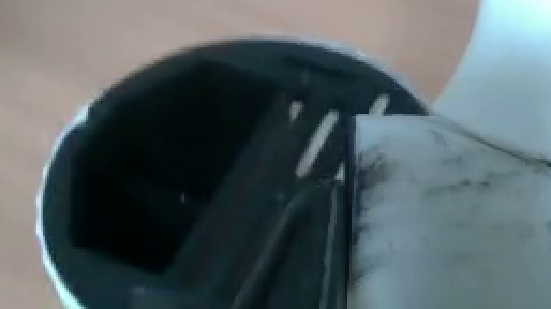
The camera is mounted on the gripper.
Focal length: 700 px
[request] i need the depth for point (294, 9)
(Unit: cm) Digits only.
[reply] 67.2
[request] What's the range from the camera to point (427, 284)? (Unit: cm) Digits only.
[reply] 11.5
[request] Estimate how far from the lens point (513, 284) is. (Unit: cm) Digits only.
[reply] 11.2
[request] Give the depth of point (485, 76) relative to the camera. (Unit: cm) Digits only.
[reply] 12.1
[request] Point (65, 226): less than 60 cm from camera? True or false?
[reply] True
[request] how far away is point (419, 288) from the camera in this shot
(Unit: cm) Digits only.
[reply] 11.5
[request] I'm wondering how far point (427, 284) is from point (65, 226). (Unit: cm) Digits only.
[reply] 17.5
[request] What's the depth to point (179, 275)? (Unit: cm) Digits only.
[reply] 24.7
